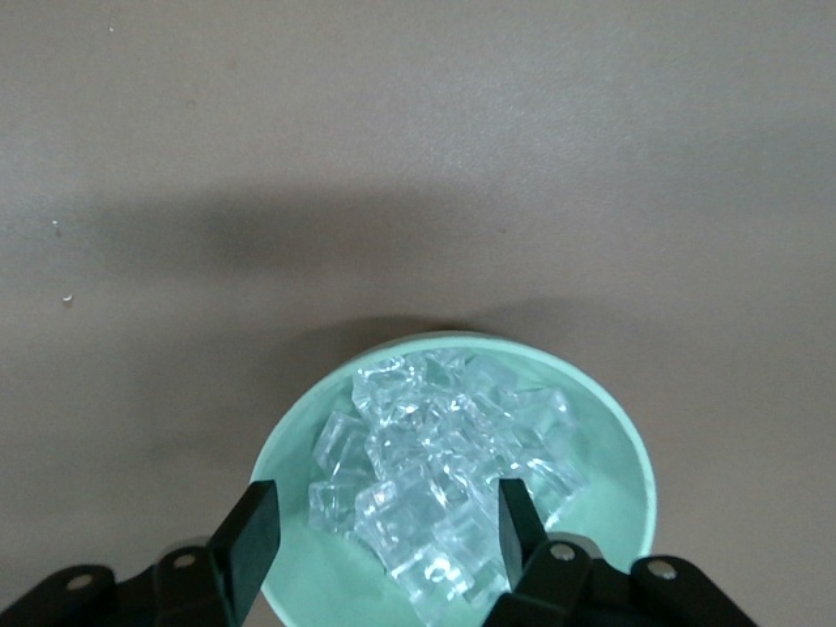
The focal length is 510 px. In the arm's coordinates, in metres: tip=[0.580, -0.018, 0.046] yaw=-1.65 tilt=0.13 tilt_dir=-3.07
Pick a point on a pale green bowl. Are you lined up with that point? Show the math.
Pale green bowl: at (323, 581)
Spot straight below the gripper: (390, 457)
Gap right in the image ≈ -0.027 m
Gap up in the image ≈ -0.050 m
Image right, in the arm's axes = (cos(yaw), sin(yaw)) = (cos(-1.65), sin(-1.65)) = (-0.079, -0.997)
Image up, in the arm's axes = (-sin(yaw), cos(yaw)) = (0.997, -0.079)
Move = gap right × image right + gap up × image up = -0.027 × (-0.079, -0.997) + (-0.050) × (0.997, -0.079) = (-0.048, 0.031) m
New position = tip + move = (0.580, -0.018) + (-0.048, 0.031) = (0.532, 0.013) m
Length of the move = √((-0.048)² + 0.031²) = 0.057 m
Lined up (within 0.02 m)? 0.057 ≥ 0.02, so no
